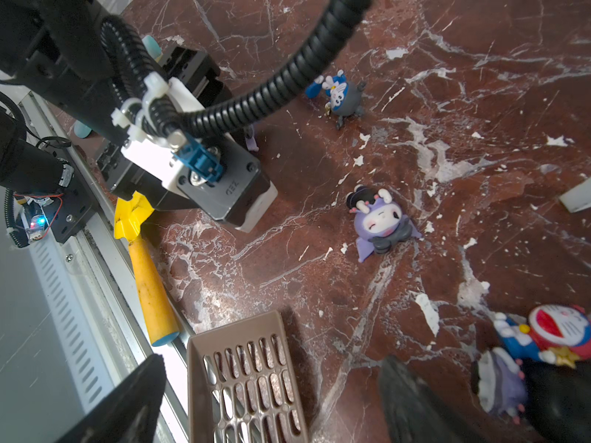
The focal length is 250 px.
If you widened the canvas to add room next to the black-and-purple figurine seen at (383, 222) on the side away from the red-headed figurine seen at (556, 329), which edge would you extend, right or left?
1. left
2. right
1
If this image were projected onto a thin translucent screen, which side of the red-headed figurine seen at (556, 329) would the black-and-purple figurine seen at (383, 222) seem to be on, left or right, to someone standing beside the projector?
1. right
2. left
2
